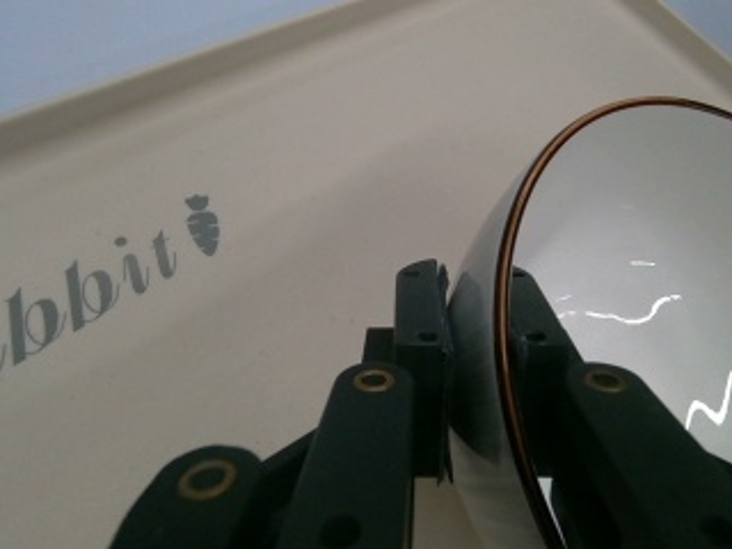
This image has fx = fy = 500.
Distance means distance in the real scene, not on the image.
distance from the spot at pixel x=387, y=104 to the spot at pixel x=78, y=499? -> ~15.0 cm
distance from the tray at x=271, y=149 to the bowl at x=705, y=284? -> ~13.1 cm
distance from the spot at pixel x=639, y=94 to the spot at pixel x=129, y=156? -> ~21.4 cm
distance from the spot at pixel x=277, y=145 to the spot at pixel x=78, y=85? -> ~6.3 cm
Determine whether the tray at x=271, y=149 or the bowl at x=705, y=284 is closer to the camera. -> the bowl
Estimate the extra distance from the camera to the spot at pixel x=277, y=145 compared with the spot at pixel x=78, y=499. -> ~5.2 cm
